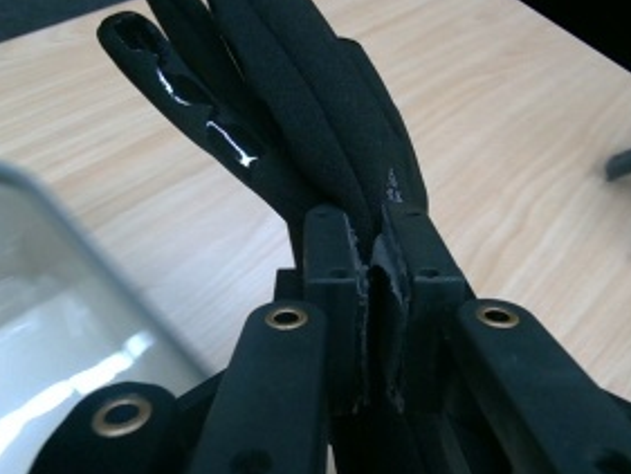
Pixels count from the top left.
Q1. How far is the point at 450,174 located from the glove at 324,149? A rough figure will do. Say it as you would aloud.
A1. twenty-nine centimetres

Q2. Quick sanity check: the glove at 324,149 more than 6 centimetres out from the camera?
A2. yes

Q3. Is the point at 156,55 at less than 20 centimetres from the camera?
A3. yes

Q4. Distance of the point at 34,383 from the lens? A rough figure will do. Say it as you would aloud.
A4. twenty-five centimetres

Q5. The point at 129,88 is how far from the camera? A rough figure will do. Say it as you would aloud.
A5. thirty-seven centimetres

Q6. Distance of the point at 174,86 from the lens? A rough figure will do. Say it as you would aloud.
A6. eleven centimetres

